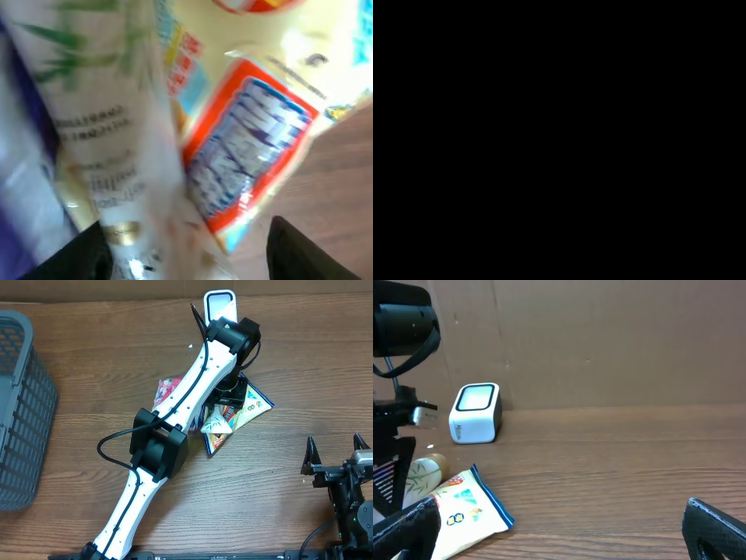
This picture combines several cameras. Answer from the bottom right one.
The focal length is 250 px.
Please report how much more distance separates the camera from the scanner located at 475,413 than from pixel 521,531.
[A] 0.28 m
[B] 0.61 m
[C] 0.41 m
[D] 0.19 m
[D] 0.19 m
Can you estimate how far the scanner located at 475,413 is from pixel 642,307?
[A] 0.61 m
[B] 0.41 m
[B] 0.41 m
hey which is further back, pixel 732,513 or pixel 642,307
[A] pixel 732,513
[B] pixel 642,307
[B] pixel 642,307
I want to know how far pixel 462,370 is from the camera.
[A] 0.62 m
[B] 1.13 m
[A] 0.62 m
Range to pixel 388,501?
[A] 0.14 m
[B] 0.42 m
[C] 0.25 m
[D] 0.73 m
[C] 0.25 m
